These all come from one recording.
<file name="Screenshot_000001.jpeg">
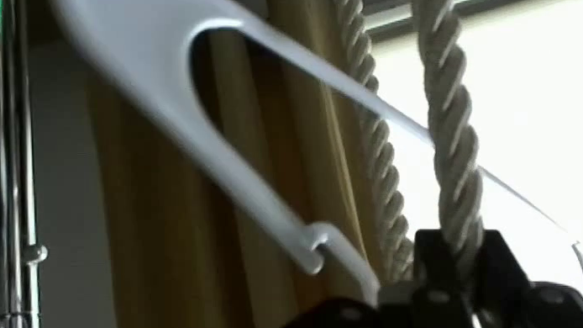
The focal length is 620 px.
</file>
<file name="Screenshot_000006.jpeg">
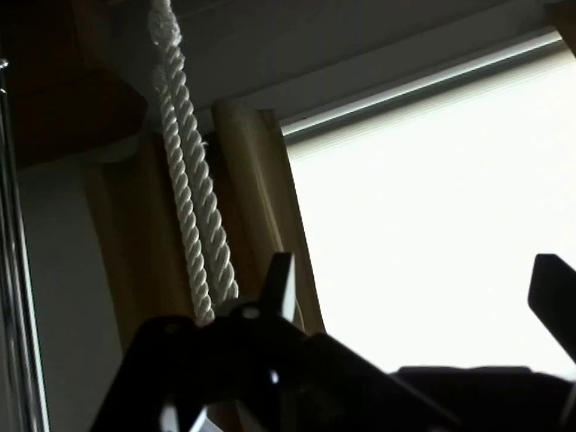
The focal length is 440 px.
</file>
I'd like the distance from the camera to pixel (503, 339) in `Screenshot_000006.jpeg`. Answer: 1.16 m
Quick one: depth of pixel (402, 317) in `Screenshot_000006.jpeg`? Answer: 1.23 m
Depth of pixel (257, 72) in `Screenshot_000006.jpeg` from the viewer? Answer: 1.50 m
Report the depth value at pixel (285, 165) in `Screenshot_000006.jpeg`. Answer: 1.32 m
